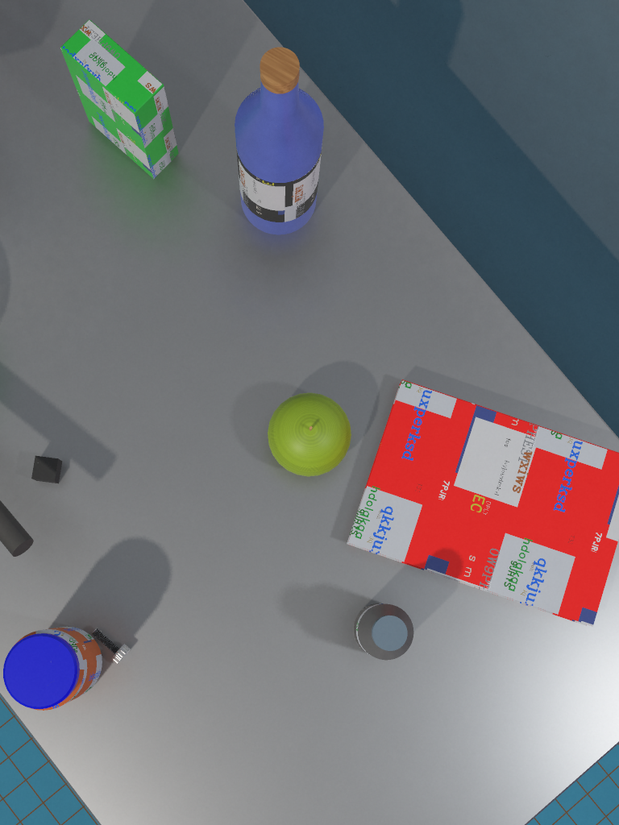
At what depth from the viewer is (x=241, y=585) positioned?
1.128m

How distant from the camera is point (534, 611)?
1.132 m

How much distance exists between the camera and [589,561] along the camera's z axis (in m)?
1.116

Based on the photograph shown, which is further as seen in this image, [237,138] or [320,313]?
[320,313]

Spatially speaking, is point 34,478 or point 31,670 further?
point 34,478

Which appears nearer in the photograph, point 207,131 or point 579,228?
point 207,131

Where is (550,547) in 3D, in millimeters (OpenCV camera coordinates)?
(228, 128, 1117)

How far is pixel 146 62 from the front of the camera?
1206mm

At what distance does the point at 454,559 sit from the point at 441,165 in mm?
726

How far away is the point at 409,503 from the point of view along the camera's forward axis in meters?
1.120

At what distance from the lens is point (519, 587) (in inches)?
43.72

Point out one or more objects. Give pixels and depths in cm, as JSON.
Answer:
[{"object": "box", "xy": [122, 98], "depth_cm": 102.6}, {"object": "jar", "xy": [51, 667], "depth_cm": 98.2}]

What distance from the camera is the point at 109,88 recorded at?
102.8 centimetres

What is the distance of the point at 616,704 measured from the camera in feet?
3.677

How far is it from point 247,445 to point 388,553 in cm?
17.3

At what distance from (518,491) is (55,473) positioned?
441 millimetres

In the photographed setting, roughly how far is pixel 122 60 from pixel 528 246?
2.365 feet

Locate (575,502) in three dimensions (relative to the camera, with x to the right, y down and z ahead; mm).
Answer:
(253, 86, 1124)
